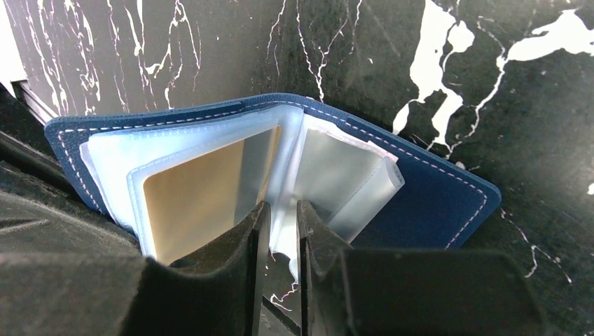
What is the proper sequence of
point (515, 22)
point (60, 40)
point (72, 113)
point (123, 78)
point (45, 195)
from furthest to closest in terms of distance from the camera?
point (72, 113) > point (60, 40) > point (123, 78) > point (45, 195) > point (515, 22)

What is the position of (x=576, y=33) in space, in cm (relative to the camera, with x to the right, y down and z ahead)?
(7.3, -3.6, 7.8)

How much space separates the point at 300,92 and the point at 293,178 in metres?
0.040

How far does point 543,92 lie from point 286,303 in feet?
0.591

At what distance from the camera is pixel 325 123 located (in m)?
0.126

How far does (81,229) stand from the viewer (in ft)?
0.359

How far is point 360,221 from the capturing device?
0.428ft

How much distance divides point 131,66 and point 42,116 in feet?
1.197

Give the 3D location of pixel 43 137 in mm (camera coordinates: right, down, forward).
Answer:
(-100, -13, 118)

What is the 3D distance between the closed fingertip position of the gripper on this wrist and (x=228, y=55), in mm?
86

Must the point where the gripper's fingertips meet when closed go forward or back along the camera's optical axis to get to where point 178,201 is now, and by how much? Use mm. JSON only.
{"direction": "back", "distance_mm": 38}

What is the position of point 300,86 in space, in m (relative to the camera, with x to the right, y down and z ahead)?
(0.002, -0.039, 0.139)

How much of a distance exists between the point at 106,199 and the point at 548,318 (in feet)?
0.393

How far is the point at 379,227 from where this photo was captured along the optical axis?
13.2cm

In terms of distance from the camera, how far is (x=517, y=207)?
99mm

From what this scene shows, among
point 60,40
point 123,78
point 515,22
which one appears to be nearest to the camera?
point 515,22

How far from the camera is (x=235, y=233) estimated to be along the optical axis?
0.099 metres

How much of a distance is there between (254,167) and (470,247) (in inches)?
3.57

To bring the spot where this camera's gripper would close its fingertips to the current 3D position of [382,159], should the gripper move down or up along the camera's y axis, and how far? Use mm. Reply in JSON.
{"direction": "up", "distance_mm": 22}

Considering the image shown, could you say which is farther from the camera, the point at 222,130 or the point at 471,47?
the point at 222,130

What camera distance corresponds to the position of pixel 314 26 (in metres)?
0.126

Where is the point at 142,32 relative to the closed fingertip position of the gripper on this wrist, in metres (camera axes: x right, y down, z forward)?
(-0.101, -0.115, 0.061)

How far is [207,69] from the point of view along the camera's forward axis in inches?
7.02

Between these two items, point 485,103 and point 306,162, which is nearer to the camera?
point 485,103

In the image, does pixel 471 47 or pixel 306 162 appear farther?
pixel 306 162

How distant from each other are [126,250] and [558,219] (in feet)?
0.490

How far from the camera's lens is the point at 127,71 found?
0.244 metres
